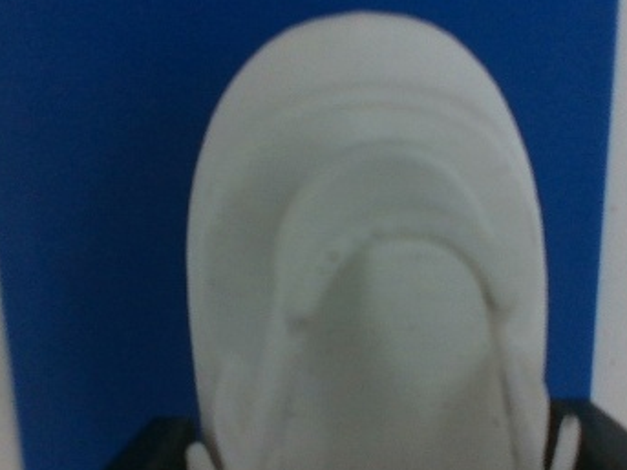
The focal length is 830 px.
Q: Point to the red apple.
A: No red apple visible.
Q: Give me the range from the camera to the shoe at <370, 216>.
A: 10.4 cm.
